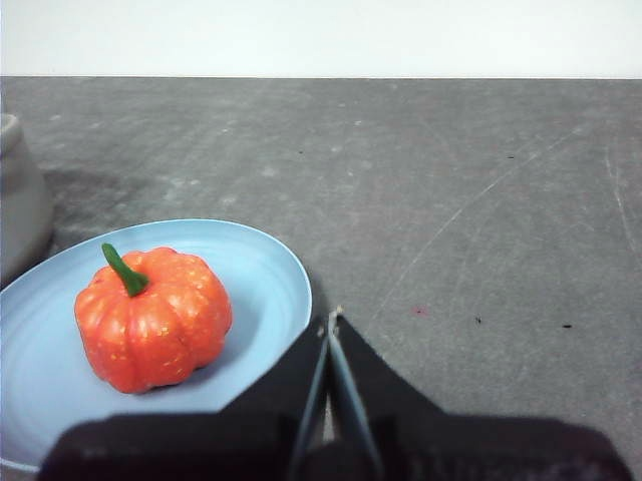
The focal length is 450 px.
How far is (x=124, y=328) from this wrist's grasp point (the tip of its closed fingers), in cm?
13.3

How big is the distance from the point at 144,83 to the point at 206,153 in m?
0.325

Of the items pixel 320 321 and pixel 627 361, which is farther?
pixel 627 361

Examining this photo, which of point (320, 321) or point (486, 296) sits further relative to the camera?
point (486, 296)

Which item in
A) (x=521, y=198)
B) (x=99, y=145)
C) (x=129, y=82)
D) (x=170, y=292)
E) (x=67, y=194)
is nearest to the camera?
(x=170, y=292)

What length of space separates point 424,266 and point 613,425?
0.149m

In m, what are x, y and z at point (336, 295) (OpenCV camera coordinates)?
(0.005, 0.039, 0.313)

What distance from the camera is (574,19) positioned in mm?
638

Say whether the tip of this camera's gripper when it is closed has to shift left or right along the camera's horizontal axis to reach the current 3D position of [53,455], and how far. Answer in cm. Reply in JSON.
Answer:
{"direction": "left", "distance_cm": 3.1}

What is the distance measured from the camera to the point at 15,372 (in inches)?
10.33

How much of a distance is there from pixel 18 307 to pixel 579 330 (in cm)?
35.2

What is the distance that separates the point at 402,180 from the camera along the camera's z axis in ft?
1.448

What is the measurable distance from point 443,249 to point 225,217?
189 mm

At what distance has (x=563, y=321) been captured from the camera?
0.285 metres

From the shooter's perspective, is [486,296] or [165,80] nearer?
[486,296]

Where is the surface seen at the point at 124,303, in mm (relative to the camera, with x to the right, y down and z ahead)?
(-103, 32, 230)

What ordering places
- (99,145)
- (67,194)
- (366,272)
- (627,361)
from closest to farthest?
1. (627,361)
2. (366,272)
3. (67,194)
4. (99,145)

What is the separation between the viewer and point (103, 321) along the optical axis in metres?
0.223

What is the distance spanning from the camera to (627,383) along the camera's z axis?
246 mm

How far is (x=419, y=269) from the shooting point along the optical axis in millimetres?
331

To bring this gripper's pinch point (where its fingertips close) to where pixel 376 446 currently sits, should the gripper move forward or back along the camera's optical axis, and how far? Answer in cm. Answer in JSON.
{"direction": "back", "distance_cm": 6.5}

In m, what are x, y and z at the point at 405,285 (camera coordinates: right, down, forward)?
(0.054, 0.032, 0.318)

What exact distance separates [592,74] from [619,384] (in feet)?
1.922

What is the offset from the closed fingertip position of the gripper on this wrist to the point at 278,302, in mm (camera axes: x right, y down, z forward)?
(-34, 16, 168)

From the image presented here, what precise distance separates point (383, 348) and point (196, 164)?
1.026 ft

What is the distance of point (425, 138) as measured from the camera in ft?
1.710

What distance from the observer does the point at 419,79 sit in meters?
0.708
